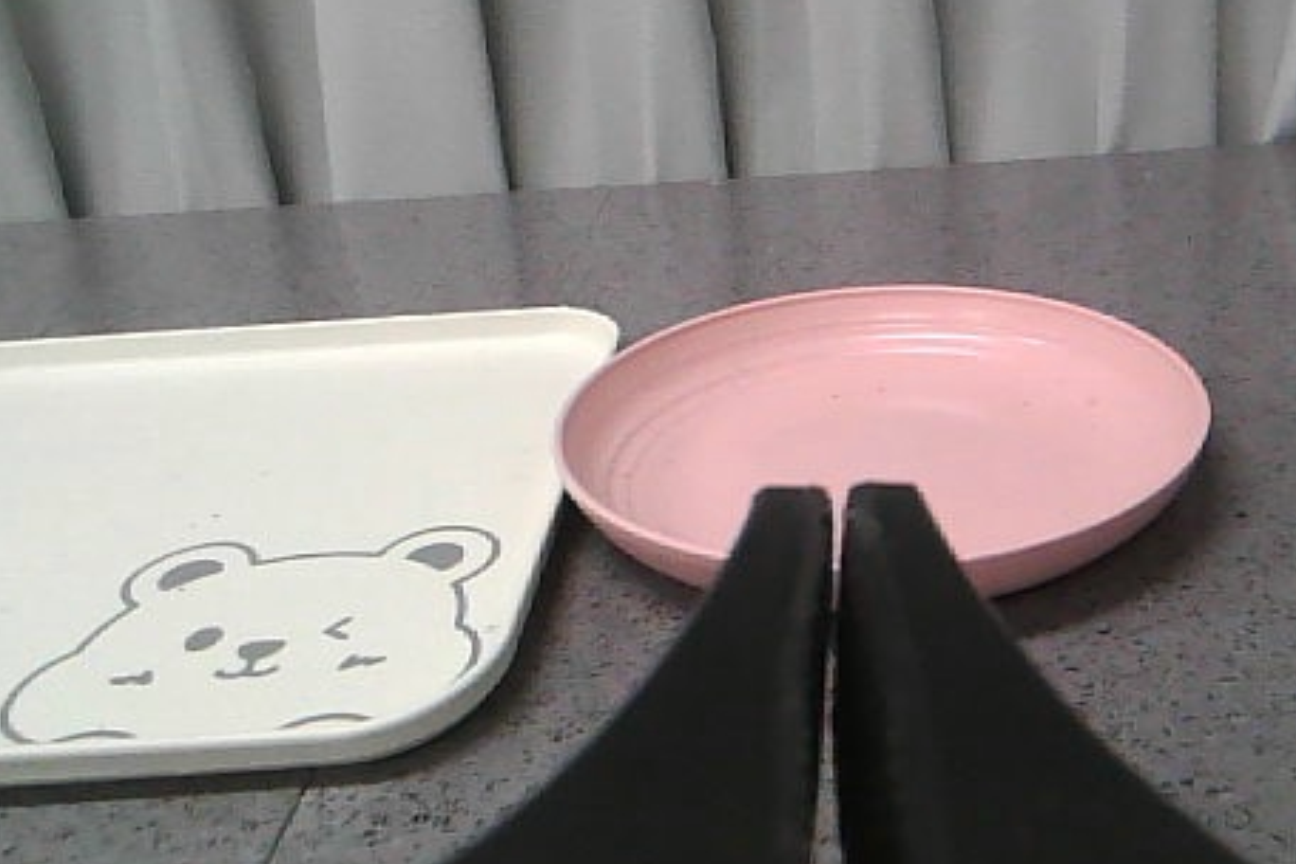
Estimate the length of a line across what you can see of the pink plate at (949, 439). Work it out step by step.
Physical size ≈ 18.9 cm
Endpoints: (564, 425), (1201, 449)
Size in the image = √((1201 − 564)² + (449 − 425)²) = 637 px
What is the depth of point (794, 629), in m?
0.091
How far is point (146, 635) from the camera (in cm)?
37.3
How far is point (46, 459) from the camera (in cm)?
48.3
